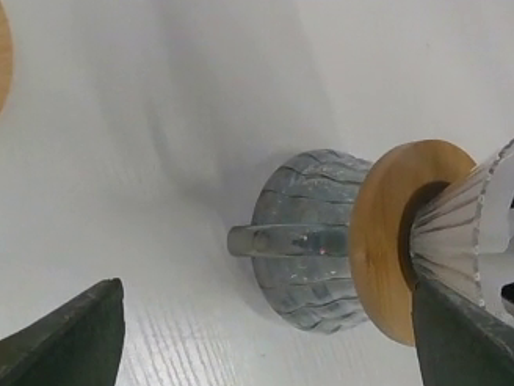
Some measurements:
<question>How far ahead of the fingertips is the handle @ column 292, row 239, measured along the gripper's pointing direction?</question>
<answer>12.4 centimeters</answer>
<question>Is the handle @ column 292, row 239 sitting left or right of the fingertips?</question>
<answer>right</answer>
